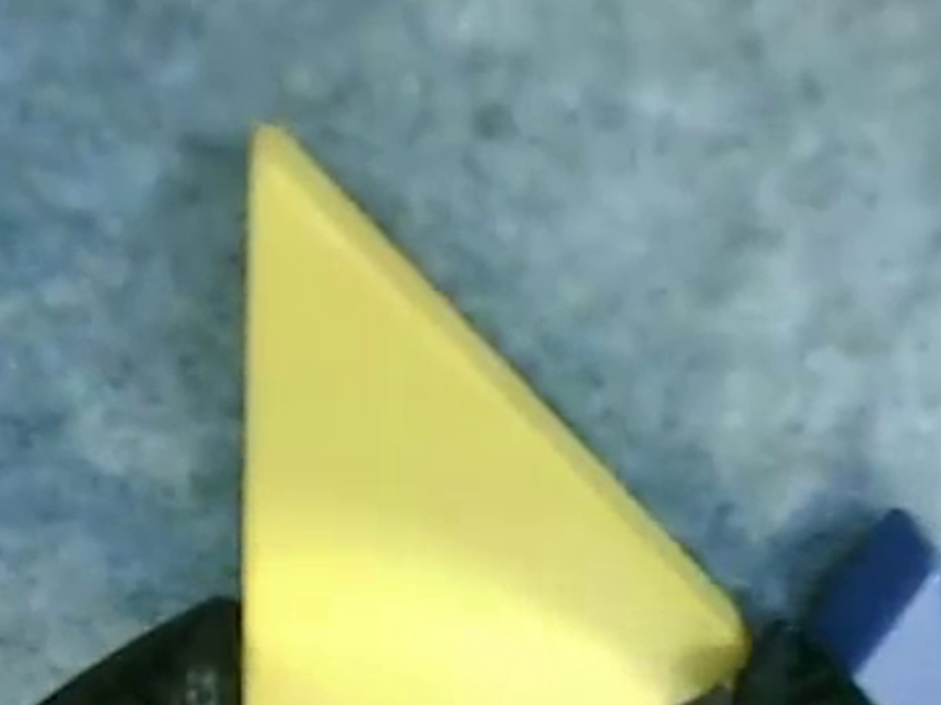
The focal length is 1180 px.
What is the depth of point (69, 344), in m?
0.103
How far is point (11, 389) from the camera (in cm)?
10.6
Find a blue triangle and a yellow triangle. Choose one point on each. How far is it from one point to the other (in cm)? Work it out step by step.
Blue triangle: at (887, 614), depth ≈ 10.9 cm
Yellow triangle: at (467, 611), depth ≈ 10.6 cm
Difference in the image plane ≈ 3.9 cm
Depth difference = 10.9 − 10.6 = 0.3 cm
Straight-line distance = √(difference in the image plane² + depth difference²) = √(3.9² + 0.3²) = 3.9 cm
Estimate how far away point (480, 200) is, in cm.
9.5
